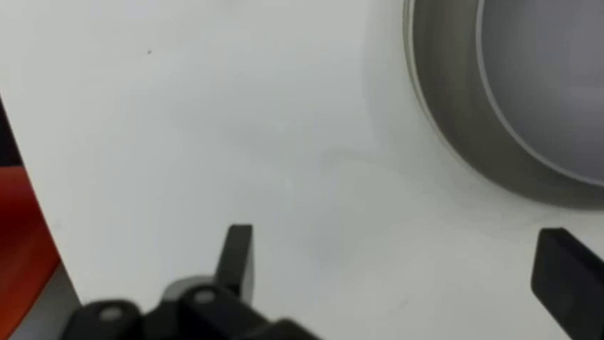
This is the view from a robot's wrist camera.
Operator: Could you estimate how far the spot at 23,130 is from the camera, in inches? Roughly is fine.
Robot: 15 inches
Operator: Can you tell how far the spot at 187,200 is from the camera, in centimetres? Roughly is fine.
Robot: 39 centimetres
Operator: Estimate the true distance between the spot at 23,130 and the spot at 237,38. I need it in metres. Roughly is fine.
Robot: 0.17 metres
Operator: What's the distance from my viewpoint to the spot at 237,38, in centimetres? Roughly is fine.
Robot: 34 centimetres
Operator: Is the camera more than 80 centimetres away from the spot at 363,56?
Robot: no
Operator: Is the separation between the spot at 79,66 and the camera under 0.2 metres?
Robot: no
